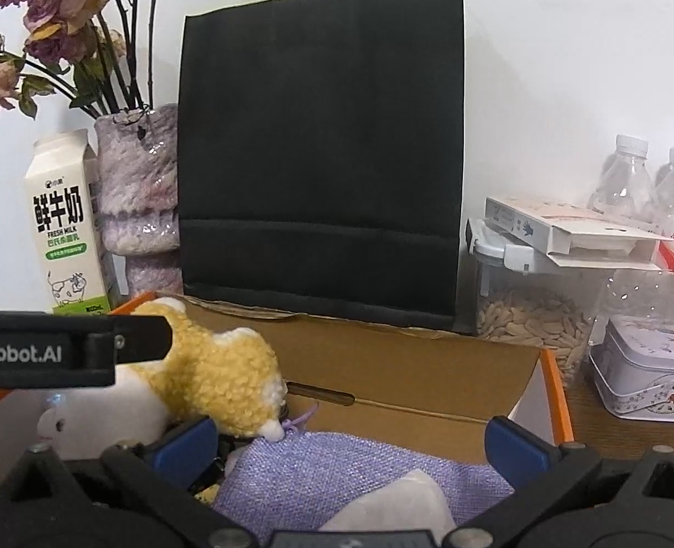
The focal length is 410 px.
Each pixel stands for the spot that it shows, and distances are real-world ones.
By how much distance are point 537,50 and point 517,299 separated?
0.812ft

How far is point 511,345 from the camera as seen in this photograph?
249 millimetres

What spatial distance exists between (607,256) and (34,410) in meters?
0.41

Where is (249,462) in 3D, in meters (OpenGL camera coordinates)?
(-0.041, -0.085, -0.172)

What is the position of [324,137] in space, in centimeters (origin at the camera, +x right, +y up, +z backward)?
(-1.0, 10.5, -30.6)

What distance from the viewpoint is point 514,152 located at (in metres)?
0.36

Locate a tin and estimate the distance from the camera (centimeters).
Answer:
[656, 371], 24.3 centimeters

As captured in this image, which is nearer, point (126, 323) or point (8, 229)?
point (126, 323)

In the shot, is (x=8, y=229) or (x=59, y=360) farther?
(x=8, y=229)

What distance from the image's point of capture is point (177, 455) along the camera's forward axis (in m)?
0.10

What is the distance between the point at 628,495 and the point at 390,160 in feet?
0.88

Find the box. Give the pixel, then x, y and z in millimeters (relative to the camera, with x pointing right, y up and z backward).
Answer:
(550, 382), at (123, -60, -206)

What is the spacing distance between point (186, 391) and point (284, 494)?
7.1 cm

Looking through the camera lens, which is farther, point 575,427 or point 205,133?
point 205,133

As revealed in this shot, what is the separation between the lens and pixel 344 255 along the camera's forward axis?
32.8cm

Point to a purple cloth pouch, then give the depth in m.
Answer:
(351, 471), 0.185 m

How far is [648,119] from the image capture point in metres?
0.30

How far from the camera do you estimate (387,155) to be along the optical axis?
0.955ft

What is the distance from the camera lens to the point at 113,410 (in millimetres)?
165

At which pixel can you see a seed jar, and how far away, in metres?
[534, 305], 0.295 metres

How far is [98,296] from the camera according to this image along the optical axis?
39.9cm

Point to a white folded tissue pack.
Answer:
[396, 504]
